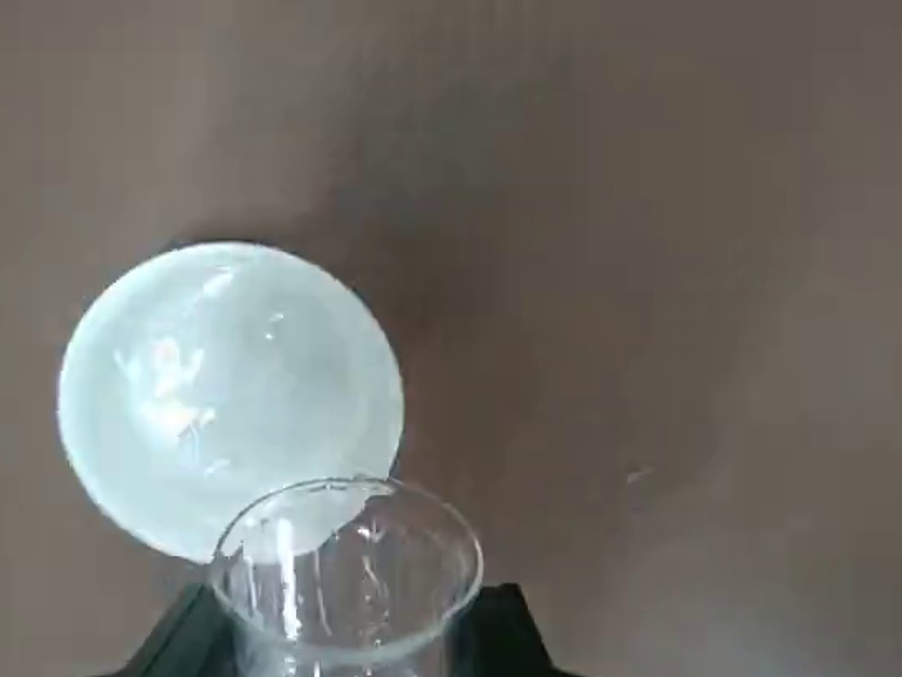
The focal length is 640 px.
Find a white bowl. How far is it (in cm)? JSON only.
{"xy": [229, 376], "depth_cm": 24.4}
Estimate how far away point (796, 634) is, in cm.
35.4
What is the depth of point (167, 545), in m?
0.236
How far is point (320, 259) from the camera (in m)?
0.257
